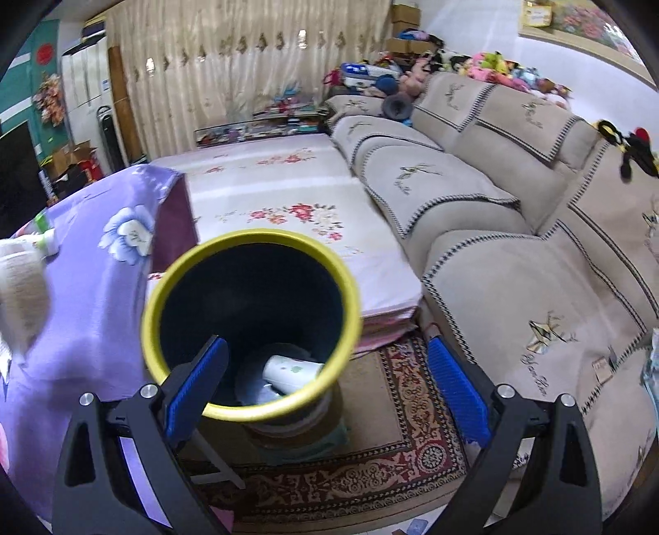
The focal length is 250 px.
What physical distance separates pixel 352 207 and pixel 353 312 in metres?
1.060

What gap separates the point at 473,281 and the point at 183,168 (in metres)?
2.079

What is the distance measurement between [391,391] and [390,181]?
81.8 cm

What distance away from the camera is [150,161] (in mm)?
2130

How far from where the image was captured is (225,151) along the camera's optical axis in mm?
1884

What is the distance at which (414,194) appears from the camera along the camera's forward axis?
854mm

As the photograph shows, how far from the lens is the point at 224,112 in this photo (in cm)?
218.9

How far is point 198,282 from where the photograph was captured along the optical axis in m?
0.299

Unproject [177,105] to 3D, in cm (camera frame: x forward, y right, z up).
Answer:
(189.7, -157.0, 172.0)

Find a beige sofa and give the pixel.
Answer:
[515,231]

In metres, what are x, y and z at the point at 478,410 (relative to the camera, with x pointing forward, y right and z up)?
(0.061, 0.048, -0.045)

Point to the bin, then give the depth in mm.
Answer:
(247, 321), 388 mm

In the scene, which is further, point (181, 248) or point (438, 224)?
point (438, 224)

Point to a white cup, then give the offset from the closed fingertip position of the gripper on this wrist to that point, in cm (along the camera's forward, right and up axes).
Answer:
(290, 373), offset (23.2, -5.7, -12.1)

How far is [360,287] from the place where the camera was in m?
0.866

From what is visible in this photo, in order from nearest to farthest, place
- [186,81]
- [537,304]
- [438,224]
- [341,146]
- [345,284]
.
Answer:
[345,284] < [537,304] < [438,224] < [341,146] < [186,81]

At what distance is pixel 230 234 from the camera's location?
0.309 meters

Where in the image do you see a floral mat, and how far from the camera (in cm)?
(288, 206), 123.0 cm

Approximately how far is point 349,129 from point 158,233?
1.415 metres

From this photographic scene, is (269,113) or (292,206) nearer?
(292,206)

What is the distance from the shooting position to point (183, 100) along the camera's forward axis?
188.2cm

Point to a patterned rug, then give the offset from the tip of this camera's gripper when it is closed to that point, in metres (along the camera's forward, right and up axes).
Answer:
(391, 453), offset (0.508, 0.206, -0.552)
